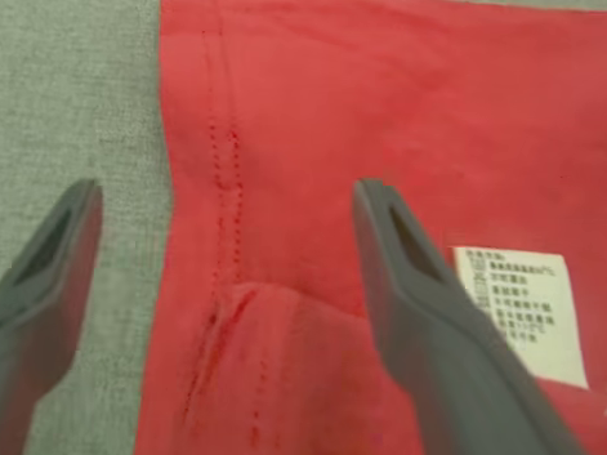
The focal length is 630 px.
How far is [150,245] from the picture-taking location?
0.151 meters

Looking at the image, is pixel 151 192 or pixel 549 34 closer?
pixel 151 192

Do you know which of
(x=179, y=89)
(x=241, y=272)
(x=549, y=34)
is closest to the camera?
(x=241, y=272)

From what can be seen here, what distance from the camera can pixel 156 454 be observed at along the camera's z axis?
0.402 feet

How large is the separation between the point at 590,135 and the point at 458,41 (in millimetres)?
53

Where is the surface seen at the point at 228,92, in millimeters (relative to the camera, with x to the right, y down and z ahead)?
(-21, -39, 179)

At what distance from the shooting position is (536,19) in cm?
23.9

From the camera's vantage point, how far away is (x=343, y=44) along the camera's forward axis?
20.6 cm

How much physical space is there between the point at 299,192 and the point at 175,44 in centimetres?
6.5

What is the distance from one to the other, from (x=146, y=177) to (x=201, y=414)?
0.214 ft

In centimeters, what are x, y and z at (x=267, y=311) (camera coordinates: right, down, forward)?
(-0.8, 1.8, 14.0)

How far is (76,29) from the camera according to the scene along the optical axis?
19.1 centimetres

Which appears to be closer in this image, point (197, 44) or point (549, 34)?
point (197, 44)

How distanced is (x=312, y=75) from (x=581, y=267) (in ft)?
0.299

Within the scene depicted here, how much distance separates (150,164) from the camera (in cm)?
16.5

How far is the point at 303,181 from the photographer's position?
0.552ft

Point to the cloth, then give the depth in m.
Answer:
(424, 115), 0.197 m

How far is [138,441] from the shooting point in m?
0.124
